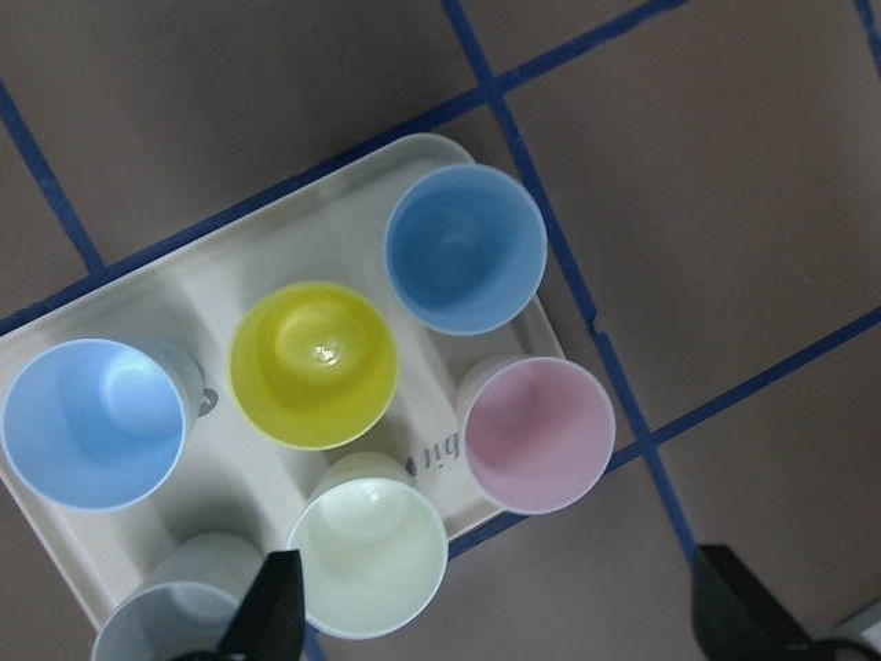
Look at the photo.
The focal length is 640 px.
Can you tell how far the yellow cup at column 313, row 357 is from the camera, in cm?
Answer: 35 cm.
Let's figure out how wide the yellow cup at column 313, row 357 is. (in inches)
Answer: 3 in.
